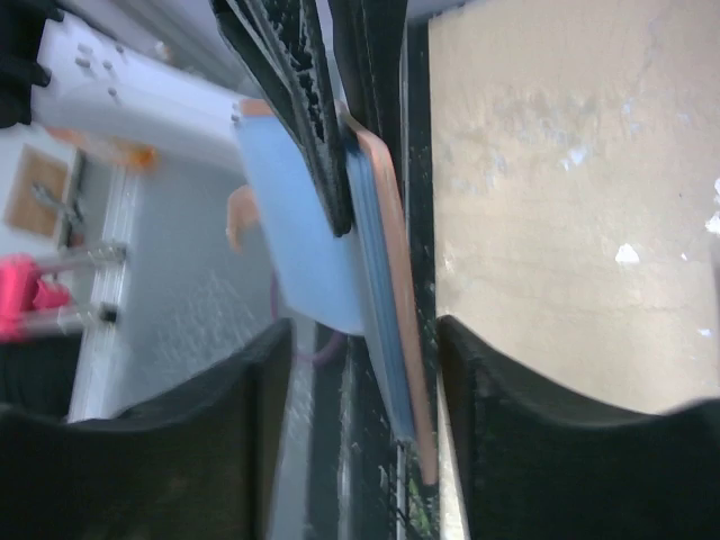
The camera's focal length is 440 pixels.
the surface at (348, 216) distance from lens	4.6in
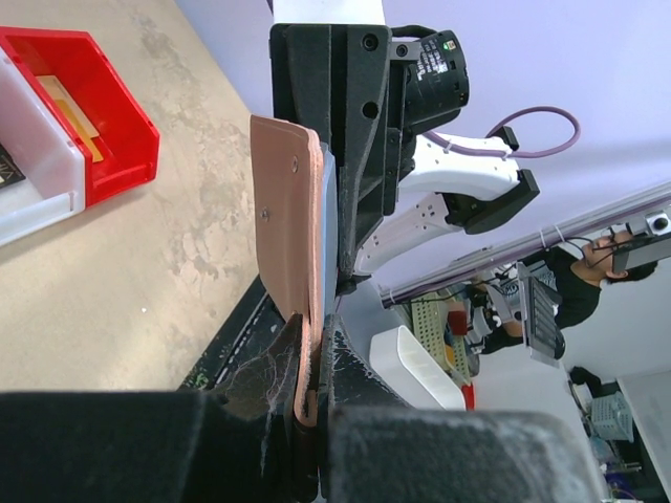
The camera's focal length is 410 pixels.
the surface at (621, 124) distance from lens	30.6in
